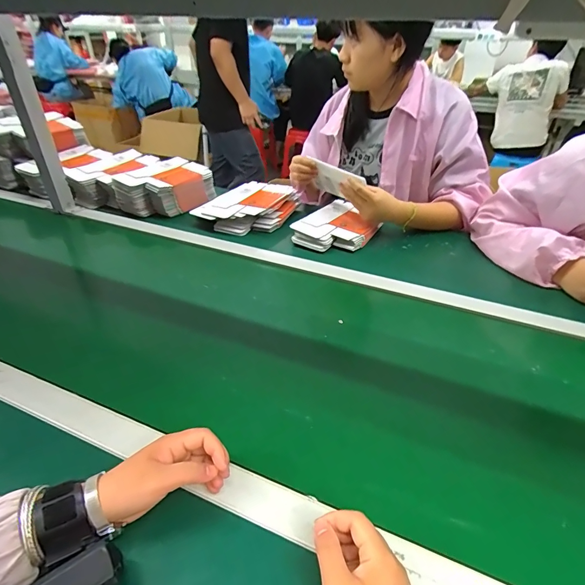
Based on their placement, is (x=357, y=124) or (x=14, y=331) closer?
(x=14, y=331)

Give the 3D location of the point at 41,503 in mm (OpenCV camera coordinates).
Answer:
(-206, 173, 296)

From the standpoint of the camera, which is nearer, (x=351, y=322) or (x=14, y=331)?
(x=351, y=322)

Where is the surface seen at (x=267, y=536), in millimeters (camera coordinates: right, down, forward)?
(-23, 222, 328)

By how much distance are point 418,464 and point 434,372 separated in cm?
16.2

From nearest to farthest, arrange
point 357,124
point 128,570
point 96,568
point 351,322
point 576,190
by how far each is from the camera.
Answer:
point 96,568 < point 128,570 < point 351,322 < point 576,190 < point 357,124

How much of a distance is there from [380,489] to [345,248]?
514mm

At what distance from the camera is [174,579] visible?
0.306 meters

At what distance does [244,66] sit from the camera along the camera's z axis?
1.866 m

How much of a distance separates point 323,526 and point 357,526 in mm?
28

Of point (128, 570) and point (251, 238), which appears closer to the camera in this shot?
point (128, 570)

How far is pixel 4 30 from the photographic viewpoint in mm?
723

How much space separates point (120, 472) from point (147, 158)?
944 mm

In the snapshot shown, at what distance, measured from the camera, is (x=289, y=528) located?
0.334 metres

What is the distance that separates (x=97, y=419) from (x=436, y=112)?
87.1 cm

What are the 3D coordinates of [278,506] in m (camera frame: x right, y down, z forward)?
(-0.013, 0.208, 0.350)

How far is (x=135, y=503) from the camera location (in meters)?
0.302

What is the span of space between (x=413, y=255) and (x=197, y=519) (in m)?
0.662

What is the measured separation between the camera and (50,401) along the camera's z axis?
0.450m

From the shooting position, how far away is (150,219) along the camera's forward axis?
0.906 m

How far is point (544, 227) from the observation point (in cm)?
69.9

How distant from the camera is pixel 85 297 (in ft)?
2.251

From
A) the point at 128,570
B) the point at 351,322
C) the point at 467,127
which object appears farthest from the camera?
the point at 467,127
